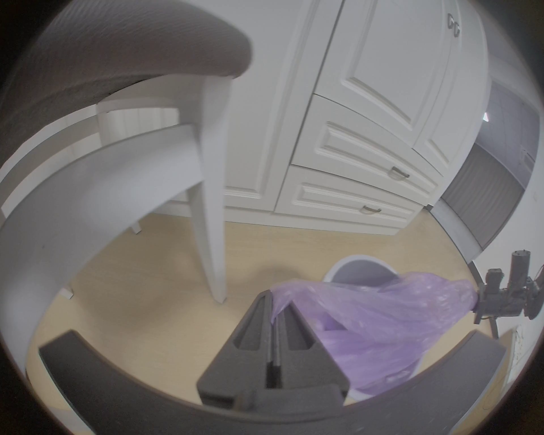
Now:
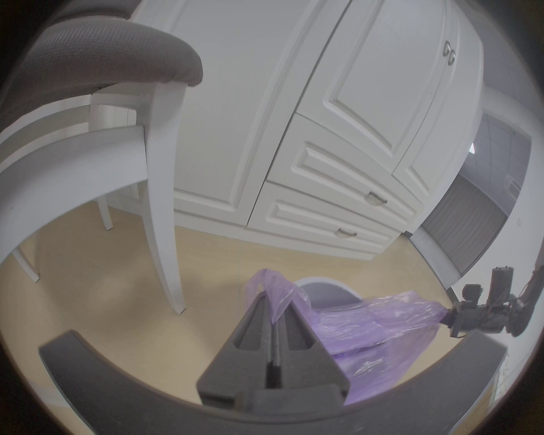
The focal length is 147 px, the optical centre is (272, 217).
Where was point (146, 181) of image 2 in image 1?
[201, 182]
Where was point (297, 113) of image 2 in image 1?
[316, 94]
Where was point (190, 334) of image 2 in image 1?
[234, 321]
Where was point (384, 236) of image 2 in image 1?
[407, 210]
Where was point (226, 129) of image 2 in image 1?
[246, 118]
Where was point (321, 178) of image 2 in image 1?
[344, 157]
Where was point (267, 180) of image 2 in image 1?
[292, 164]
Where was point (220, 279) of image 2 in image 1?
[255, 265]
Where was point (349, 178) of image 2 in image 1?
[372, 154]
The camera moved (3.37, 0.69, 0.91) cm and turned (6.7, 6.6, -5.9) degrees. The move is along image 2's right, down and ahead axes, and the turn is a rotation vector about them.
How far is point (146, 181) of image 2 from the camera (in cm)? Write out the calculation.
Same point in image 1: (201, 182)
Lens distortion: too large to triangulate
Depth ≈ 9.0 cm
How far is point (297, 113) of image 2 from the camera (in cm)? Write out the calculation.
Same point in image 1: (316, 94)
Lens distortion: too large to triangulate
Depth ≈ 29.1 cm
